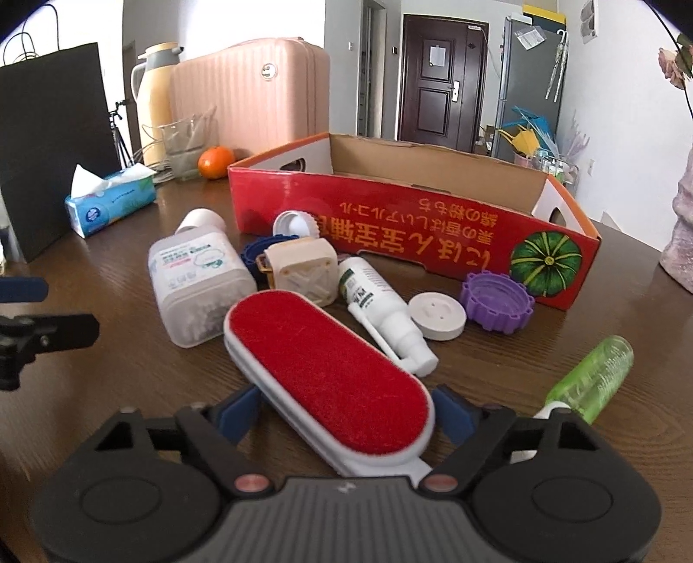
Q: Camera distance of the white spray bottle located at (381, 307)? Give it in m.
A: Roughly 0.187 m from the viewpoint.
Q: The purple cap located at (495, 300) — depth? Give it in m.
A: Somewhere near 0.209 m.
Q: Check whether the distance from the camera to the red cardboard box located at (411, 229) is below 0.49 m. Write 1 for yes and 0 for no.
A: 1
Q: The green tube located at (593, 376) vs the point at (494, 146), which is nearer the lens?
A: the green tube located at (593, 376)
Q: What's the depth to the red lint brush located at (328, 376)? Give it in m.
A: That's 0.141 m.
Q: Depth estimate for the point at (359, 356), please. Give it in m.
A: It's about 0.143 m away.
Q: is the point at (142, 166) more distant from the lens than the beige square block located at (303, 269)
Write 1 for yes and 0 for no.
A: 1
Q: Find the distance between the point at (384, 89) and the camera. Give it in m.
A: Estimated at 3.408 m.
